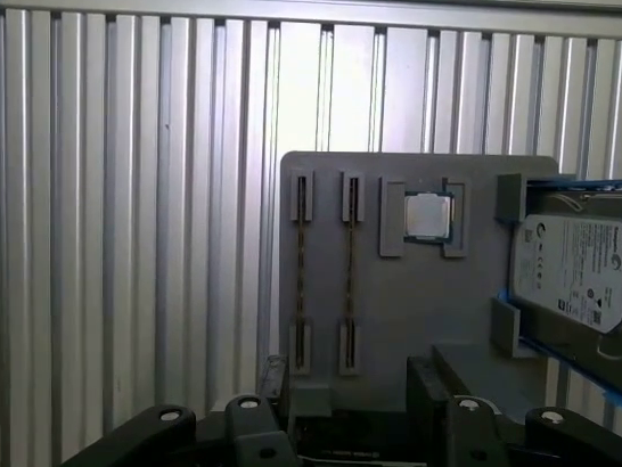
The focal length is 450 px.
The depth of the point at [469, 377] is 0.28 meters.
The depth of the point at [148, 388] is 0.35 meters.
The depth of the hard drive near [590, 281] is 0.24 meters.
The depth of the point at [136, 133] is 0.33 meters.
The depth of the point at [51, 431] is 0.35 meters.
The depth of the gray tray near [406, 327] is 0.34 meters.
